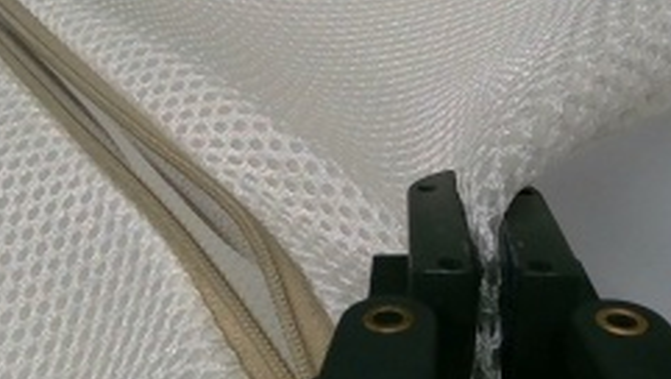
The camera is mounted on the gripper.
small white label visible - 0
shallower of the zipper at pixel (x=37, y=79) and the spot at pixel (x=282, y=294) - The spot at pixel (x=282, y=294)
